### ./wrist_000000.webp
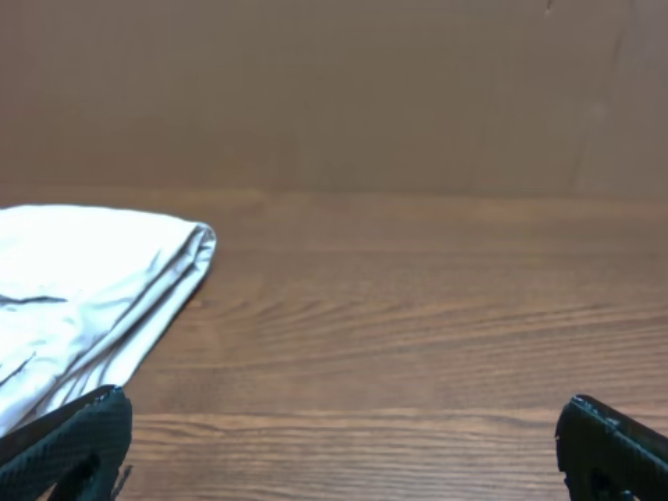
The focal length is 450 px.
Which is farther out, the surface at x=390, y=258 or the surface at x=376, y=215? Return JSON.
{"answer": "surface at x=376, y=215"}
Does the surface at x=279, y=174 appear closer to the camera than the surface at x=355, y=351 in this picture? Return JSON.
{"answer": false}
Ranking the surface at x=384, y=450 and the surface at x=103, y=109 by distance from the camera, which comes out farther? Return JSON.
{"answer": "surface at x=103, y=109"}
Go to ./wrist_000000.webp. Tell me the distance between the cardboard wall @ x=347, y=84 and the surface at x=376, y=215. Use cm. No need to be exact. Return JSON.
{"answer_cm": 16}
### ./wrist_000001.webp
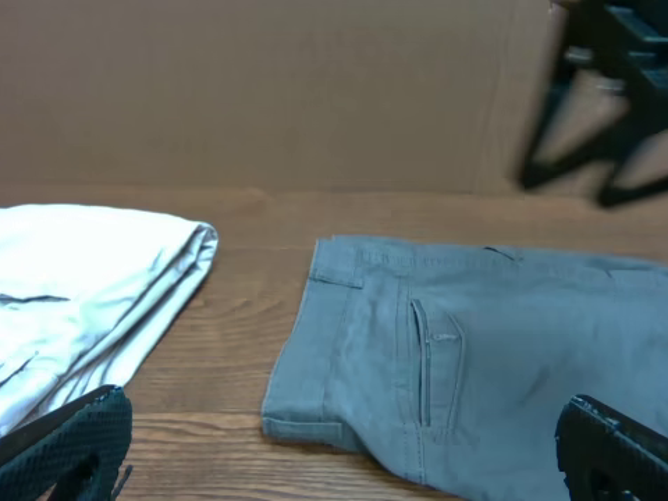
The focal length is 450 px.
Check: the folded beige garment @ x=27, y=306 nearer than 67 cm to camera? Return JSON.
{"answer": true}
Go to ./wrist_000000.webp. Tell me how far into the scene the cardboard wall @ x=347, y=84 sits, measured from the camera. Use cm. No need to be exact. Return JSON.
{"answer_cm": 54}
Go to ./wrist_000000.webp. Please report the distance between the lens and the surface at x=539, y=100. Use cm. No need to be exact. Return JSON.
{"answer_cm": 56}
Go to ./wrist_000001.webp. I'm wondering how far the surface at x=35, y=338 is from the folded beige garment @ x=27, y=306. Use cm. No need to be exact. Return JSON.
{"answer_cm": 4}
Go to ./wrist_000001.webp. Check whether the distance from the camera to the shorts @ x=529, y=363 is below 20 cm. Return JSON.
{"answer": false}
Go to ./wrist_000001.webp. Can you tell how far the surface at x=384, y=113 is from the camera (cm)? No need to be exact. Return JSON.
{"answer_cm": 56}
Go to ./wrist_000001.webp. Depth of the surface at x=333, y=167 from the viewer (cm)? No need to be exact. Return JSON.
{"answer_cm": 60}
